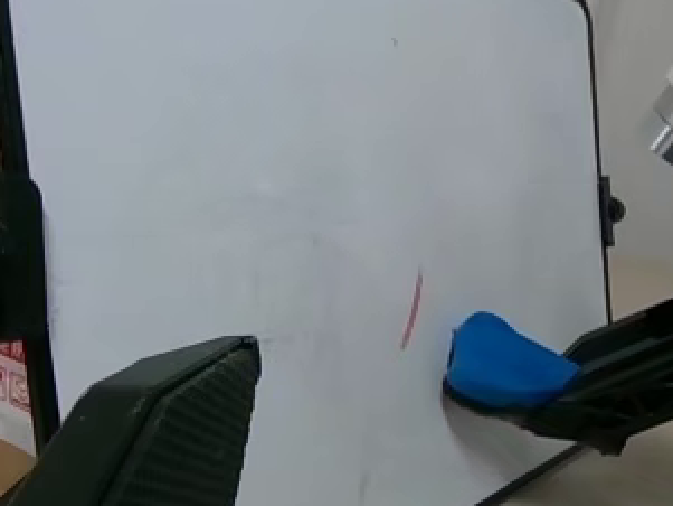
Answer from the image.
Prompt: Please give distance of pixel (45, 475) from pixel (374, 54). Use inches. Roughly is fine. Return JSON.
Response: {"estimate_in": 8}

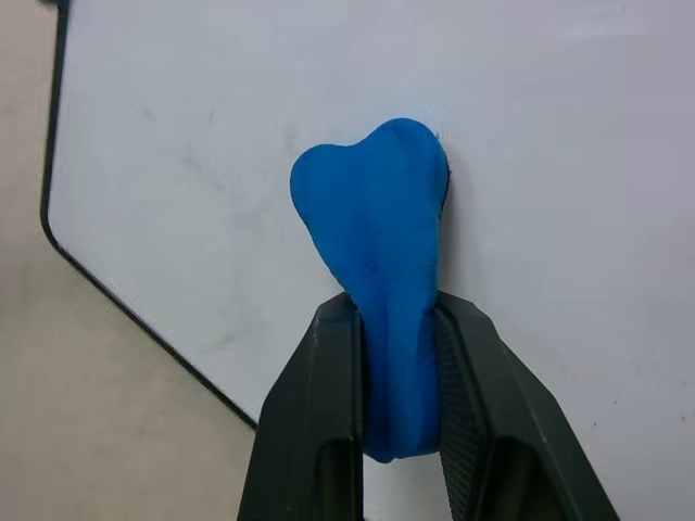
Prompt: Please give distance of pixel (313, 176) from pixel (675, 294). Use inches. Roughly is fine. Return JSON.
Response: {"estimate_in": 3}

